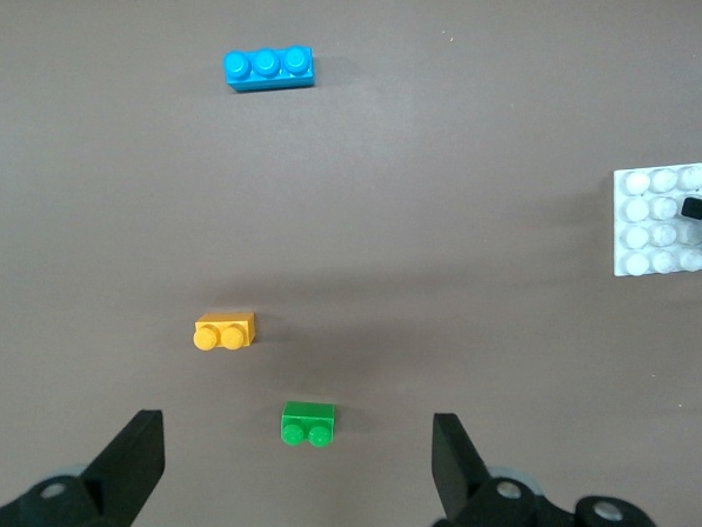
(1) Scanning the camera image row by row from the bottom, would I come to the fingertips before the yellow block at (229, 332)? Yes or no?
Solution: yes
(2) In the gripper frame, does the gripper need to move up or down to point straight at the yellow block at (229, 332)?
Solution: down
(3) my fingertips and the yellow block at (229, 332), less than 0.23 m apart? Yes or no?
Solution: no
